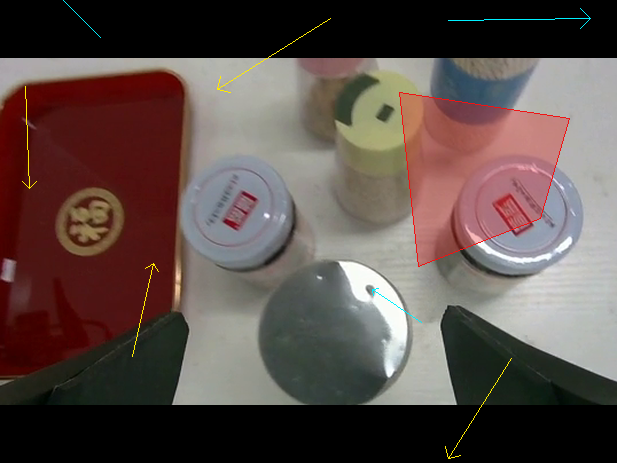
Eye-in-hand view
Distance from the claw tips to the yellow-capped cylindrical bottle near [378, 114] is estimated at 13 cm.
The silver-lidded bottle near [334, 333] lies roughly 2 cm from the fingertips.
